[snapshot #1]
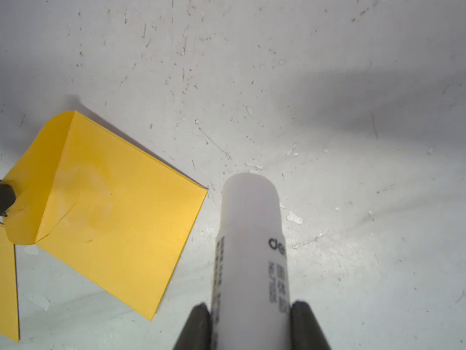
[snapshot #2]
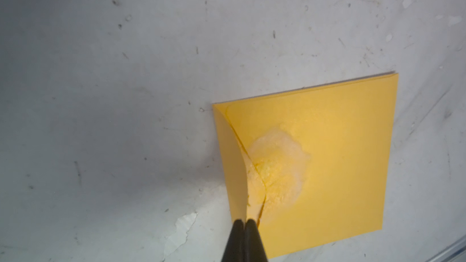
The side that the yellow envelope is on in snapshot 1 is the left.
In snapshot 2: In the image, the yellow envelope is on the right.
